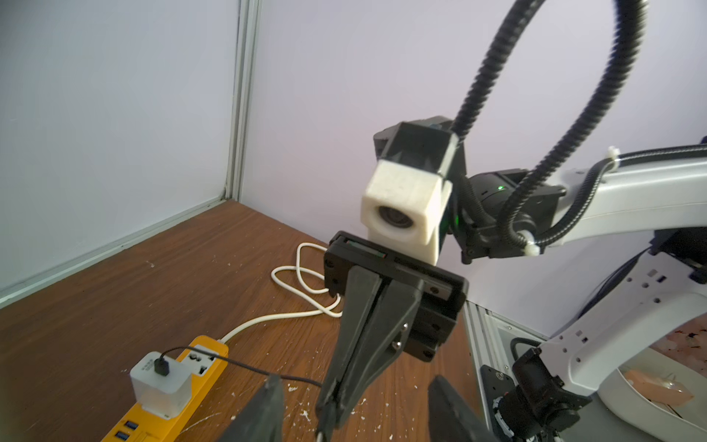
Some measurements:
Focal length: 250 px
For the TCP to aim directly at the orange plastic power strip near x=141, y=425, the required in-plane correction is 22.1 cm to the left and 18.7 cm down.
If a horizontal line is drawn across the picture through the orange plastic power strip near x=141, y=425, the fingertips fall above it.
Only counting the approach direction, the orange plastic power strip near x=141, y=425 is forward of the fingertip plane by 8.5 cm.
